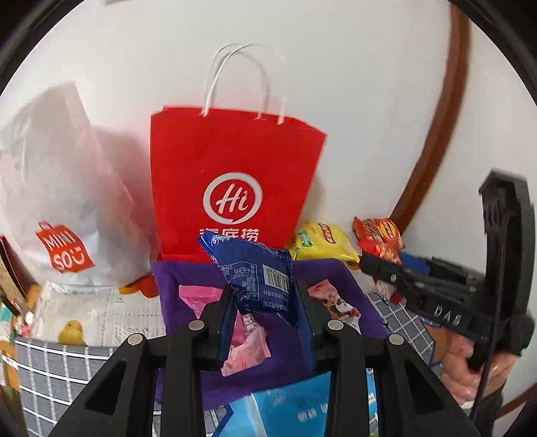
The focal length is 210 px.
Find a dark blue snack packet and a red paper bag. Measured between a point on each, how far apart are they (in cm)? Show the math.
Dark blue snack packet: at (254, 272), depth ~ 10.6 cm
Red paper bag: at (232, 165), depth ~ 25.3 cm
Gap across the image ~ 11.4 cm
Depth gap = 25.3 - 10.6 = 14.7 cm
Distance = sqrt(gap across the image**2 + depth gap**2) = sqrt(11.4**2 + 14.7**2) = 18.6 cm
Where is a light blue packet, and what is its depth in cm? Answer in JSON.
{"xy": [285, 410], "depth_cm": 15.7}
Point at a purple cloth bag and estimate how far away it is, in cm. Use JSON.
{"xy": [339, 272], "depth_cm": 39.9}
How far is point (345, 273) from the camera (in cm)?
39.7
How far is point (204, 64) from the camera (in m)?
0.221
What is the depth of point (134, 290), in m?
0.295
